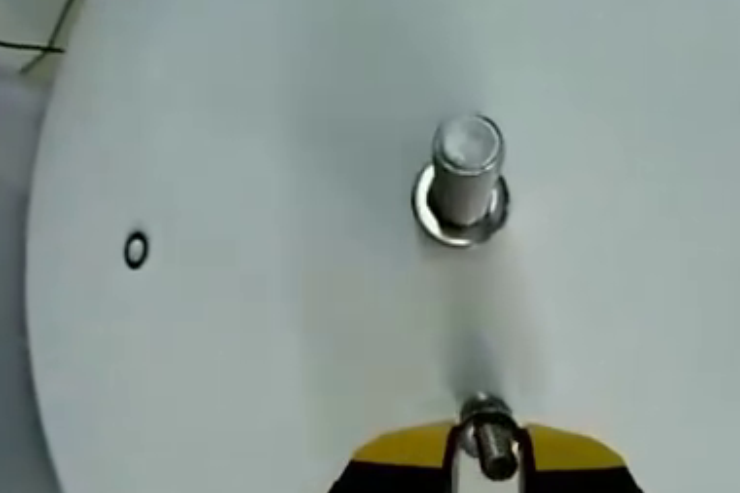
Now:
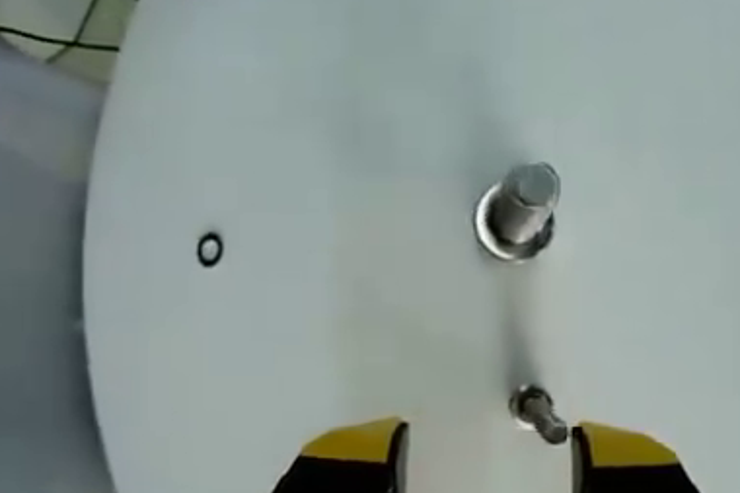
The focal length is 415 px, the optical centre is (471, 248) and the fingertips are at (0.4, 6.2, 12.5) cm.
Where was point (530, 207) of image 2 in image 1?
[467, 173]
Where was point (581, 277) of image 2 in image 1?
[546, 263]
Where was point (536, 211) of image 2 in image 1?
[476, 179]
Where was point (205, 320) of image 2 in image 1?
[139, 328]
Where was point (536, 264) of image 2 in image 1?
[491, 248]
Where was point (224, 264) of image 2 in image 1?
[153, 266]
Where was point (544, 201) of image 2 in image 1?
[483, 163]
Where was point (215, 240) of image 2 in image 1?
[140, 240]
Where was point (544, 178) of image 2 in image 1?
[480, 133]
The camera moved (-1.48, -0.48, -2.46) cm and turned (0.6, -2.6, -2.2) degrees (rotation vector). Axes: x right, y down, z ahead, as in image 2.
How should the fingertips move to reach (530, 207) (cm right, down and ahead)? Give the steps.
In image 1: (467, 173)
Lens distortion: small
Without the rotation = (467, 173) rotated by (-0.6, 2.6, 2.2) degrees = (489, 178)
Shift in x = 489 − 530 = -41 px
Pixels from centre = 489 − 471 = 18 px
Depth = (focal length × move right − pixels from centre × move ahead) / shift = (415 × (-1.48) − 18 × (-2.46)) / (-41) = (-614.2 − (-44.28)) / (-41) = -569.92 / (-41) = 13.9 cm
Right of the camera = (x − centre x) × depth / focal length = (530 − 471) × 13.9 / 415 = 2.0 cm
Down from the camera = (y − centre y) × depth / focal length = (207 − 248) × 13.9 / 415 = -1.4 cm
Offset = (right, down, depth) − fingertips = (2.0, -1.4, 13.9) − (0.4, 6.2, 12.5) = (1.6, -7.6, 1.4) cm
Would the fingertips close on that exact spot? no
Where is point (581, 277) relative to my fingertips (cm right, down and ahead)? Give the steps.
In image 1: (546, 263)
Lens distortion: too large to triangulate
Estimated depth ≈ 19.3 cm
Right of the camera = (x − centre x) × depth / focal length = (581 − 471) × 19.3 / 415 = 5.1 cm
Down from the camera = (y − centre y) × depth / focal length = (277 − 248) × 19.3 / 415 = 1.3 cm
Offset = (right, down, depth) − fingertips = (5.1, 1.3, 19.3) − (0.4, 6.2, 12.5) = (4.7, -4.9, 6.8) cm
Would the fingertips close on that exact spot? no
